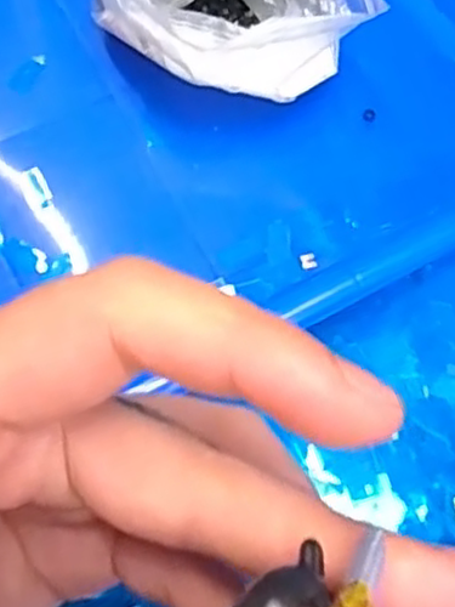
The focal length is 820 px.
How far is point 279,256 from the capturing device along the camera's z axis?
28.7 cm

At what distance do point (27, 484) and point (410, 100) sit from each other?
22.7 centimetres

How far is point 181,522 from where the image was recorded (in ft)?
0.458

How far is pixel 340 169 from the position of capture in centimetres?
30.1

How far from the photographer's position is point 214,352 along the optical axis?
118mm

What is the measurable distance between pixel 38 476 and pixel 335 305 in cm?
13.5

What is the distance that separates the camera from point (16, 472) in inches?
5.58

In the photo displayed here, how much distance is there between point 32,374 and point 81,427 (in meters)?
0.022

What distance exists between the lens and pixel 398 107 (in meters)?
0.311

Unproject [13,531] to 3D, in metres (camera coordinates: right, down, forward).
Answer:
(-0.042, 0.043, 0.168)

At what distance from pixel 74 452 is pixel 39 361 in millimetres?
25

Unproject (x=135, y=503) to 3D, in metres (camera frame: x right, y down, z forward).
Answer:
(-0.015, 0.032, 0.141)

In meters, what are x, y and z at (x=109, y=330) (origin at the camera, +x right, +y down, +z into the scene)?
(-0.017, 0.004, 0.123)

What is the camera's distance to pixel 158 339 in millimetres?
121

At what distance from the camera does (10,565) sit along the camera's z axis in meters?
0.173

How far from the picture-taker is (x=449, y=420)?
266 mm
